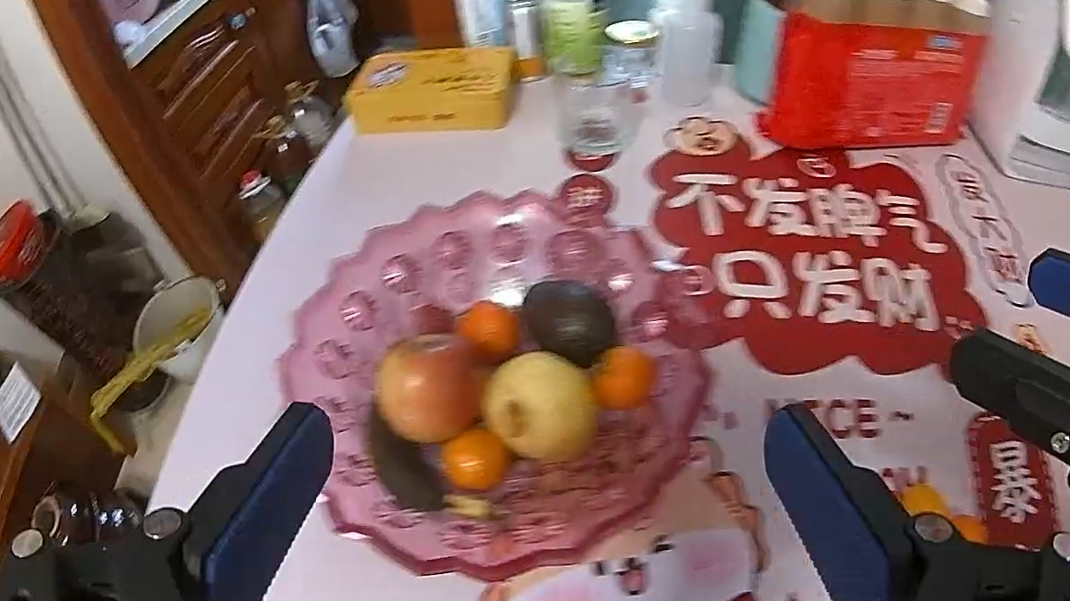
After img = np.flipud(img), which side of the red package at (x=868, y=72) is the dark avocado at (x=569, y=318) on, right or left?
Left

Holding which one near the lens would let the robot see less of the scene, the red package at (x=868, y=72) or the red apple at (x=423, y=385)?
The red package

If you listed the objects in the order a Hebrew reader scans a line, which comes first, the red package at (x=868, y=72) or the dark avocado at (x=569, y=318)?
The red package

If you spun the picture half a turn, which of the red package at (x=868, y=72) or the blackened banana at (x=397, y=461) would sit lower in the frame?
The red package

